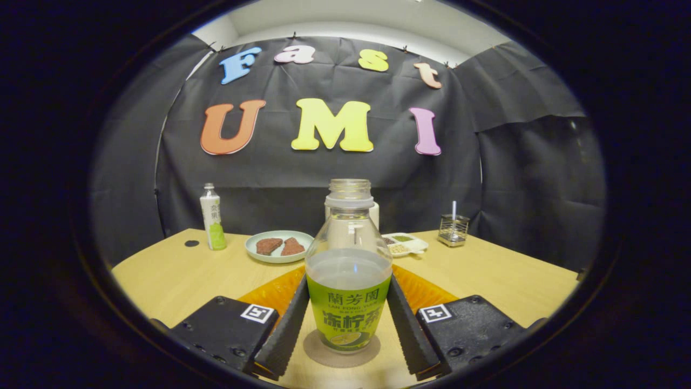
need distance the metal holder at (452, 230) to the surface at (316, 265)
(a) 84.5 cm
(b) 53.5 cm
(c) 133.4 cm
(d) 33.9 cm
b
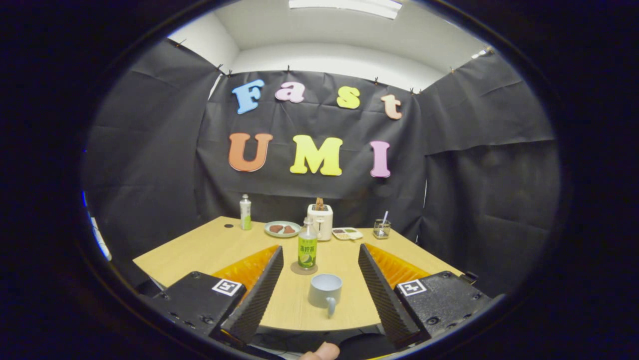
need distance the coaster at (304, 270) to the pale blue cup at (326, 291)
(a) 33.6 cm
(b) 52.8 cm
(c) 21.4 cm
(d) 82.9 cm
c
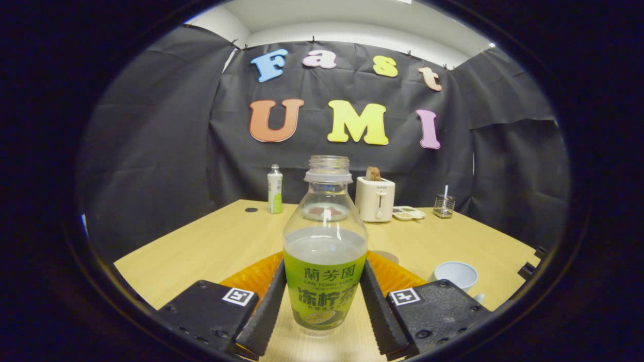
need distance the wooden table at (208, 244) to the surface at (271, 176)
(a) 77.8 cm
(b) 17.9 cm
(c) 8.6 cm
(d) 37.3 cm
d
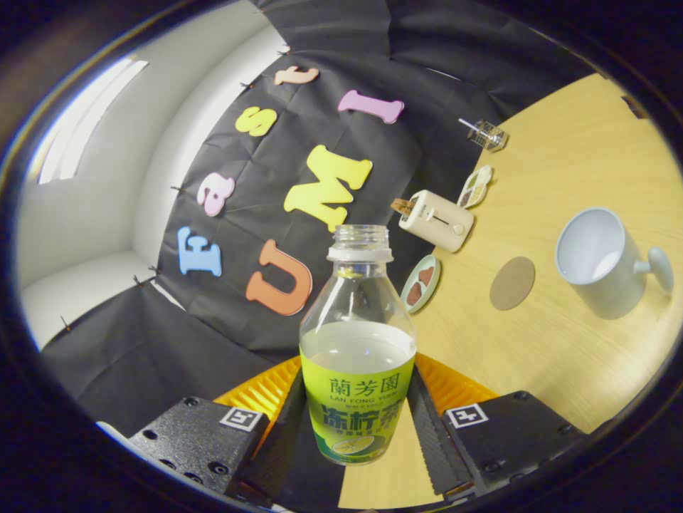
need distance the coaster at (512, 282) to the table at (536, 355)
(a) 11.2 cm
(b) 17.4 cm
b
